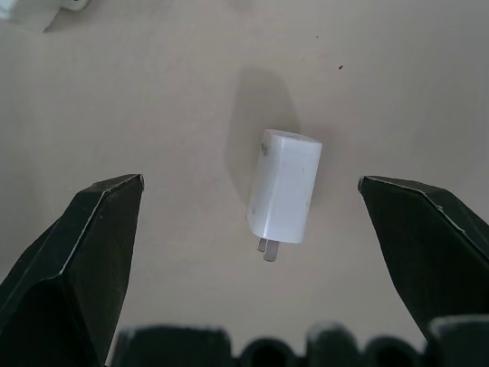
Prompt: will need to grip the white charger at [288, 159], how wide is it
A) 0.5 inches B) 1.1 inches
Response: B) 1.1 inches

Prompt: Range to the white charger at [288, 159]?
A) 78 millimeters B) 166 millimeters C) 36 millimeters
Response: B) 166 millimeters

